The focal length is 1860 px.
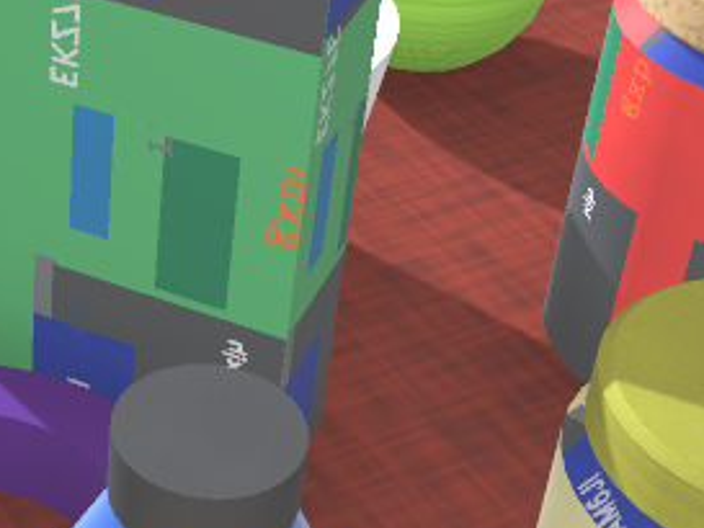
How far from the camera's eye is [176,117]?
380 mm

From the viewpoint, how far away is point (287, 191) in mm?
381

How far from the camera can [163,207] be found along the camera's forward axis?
0.394 metres

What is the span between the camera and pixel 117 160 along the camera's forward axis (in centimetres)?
39.2
